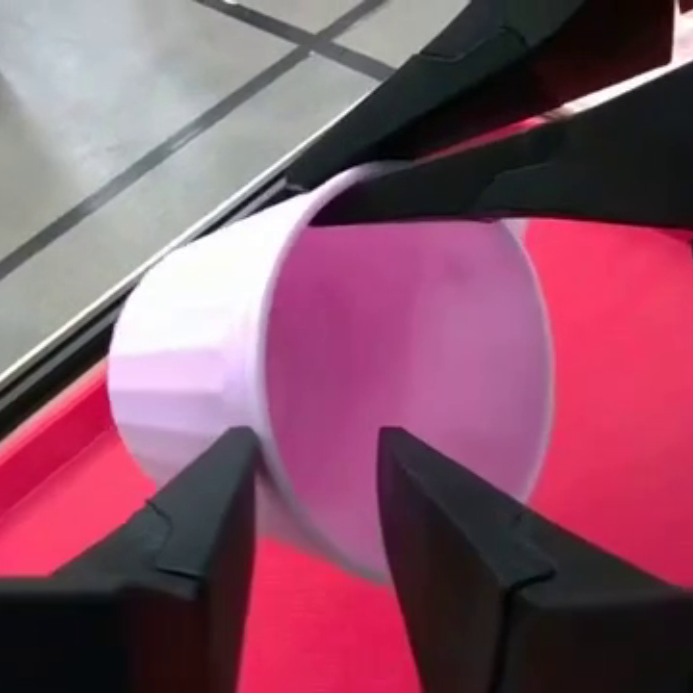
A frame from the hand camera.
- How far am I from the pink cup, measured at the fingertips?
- Around 5.9cm
